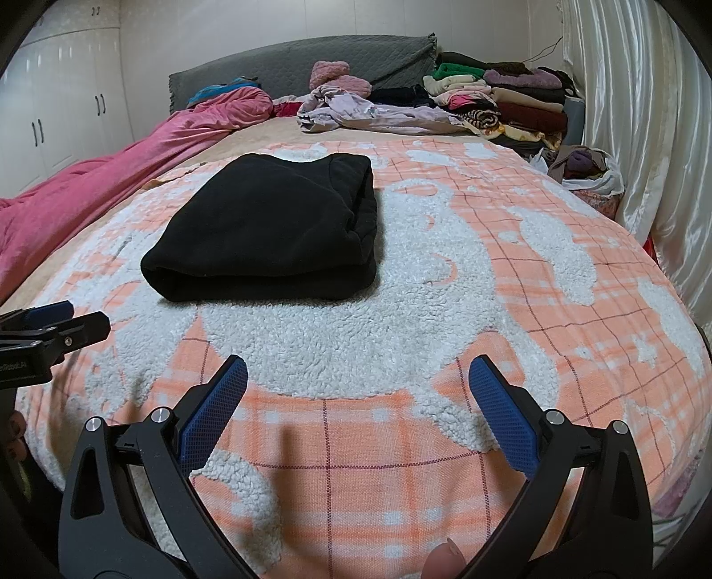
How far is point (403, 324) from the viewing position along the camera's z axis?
0.174 m

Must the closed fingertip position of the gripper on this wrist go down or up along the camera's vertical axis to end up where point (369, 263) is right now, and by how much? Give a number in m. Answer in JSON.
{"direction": "up", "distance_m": 0.051}

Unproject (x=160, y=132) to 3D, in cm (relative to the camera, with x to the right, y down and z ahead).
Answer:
(-72.3, -56.3, 70.8)

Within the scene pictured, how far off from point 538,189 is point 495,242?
251 mm

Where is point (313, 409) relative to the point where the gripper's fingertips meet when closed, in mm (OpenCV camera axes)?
(-24, 31, 8)

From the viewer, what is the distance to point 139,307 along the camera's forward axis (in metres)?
0.197

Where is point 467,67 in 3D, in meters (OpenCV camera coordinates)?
(0.694, -1.349, 1.203)

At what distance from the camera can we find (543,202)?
1.076 ft

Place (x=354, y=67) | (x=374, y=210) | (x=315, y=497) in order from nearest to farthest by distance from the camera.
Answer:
(x=315, y=497), (x=374, y=210), (x=354, y=67)

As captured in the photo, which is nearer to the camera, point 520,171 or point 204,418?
point 204,418

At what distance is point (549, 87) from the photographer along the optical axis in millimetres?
1057

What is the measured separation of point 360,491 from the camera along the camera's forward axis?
104mm

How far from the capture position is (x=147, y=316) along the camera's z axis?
188 mm

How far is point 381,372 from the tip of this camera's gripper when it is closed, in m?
0.029

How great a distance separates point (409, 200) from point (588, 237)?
24.5cm

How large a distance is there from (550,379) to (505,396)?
0.088 m

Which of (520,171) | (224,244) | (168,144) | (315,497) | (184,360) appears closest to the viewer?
(315,497)

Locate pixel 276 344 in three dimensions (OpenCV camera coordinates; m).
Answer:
(-0.051, 0.039, 0.168)

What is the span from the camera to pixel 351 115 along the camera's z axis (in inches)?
32.26

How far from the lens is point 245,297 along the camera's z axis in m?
0.198

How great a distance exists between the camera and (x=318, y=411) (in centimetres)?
13.6

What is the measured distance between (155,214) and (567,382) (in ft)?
1.842

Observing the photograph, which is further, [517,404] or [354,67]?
[354,67]

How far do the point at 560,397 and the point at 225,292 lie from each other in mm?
245

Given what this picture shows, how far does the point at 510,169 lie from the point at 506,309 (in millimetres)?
417

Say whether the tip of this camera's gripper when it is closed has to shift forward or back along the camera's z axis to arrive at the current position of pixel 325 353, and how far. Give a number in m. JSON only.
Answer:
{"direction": "forward", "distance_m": 0.033}

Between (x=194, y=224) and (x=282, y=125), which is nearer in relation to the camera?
(x=194, y=224)
